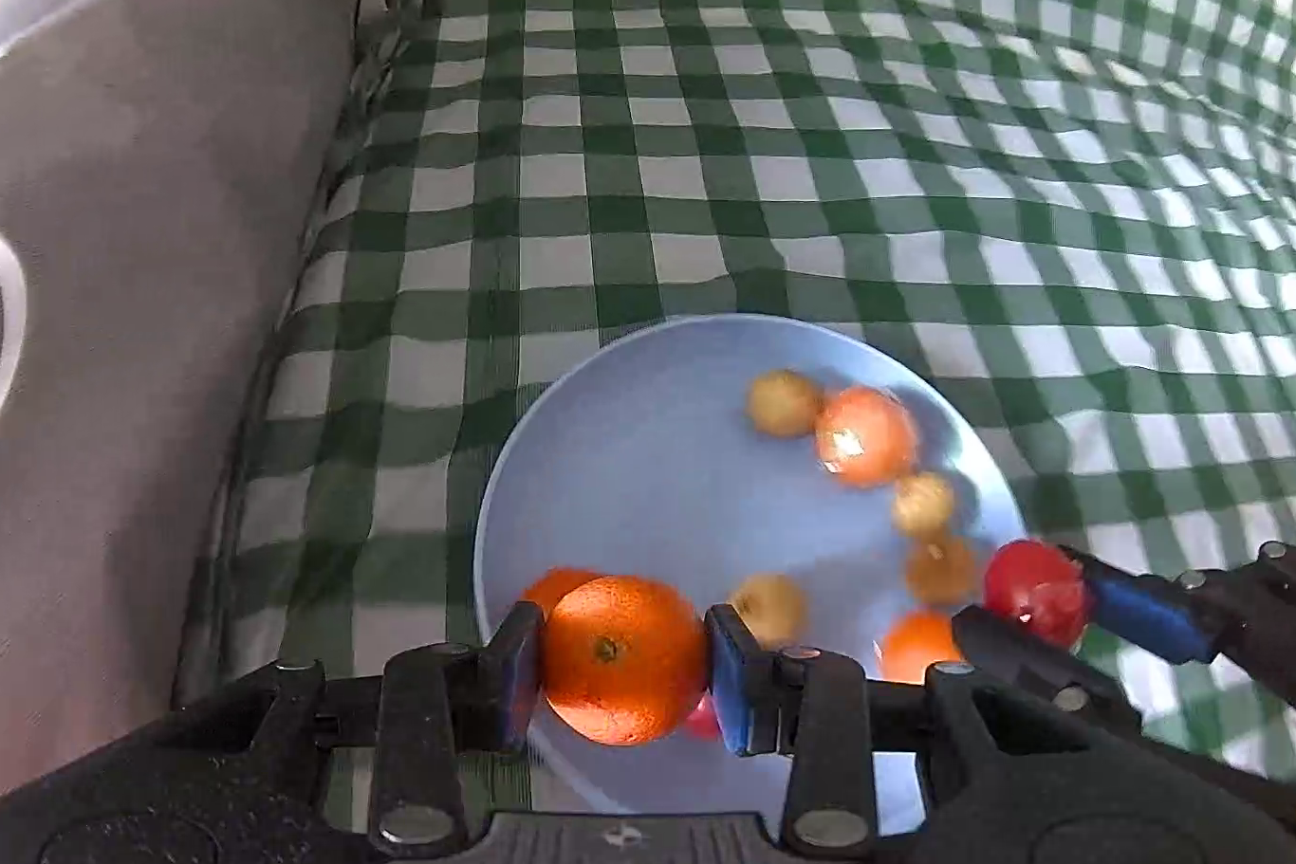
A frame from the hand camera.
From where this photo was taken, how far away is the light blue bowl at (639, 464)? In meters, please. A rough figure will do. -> I'd say 0.25 m.
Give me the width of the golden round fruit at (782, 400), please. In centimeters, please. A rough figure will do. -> About 3 cm, judging by the image.
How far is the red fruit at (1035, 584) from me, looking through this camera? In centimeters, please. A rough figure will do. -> Approximately 15 cm.
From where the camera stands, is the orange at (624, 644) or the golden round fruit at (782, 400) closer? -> The orange is closest.
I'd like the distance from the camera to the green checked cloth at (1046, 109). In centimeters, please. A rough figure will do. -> I'd estimate 40 cm.
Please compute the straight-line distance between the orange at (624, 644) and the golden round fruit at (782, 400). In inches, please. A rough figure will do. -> About 6 in apart.
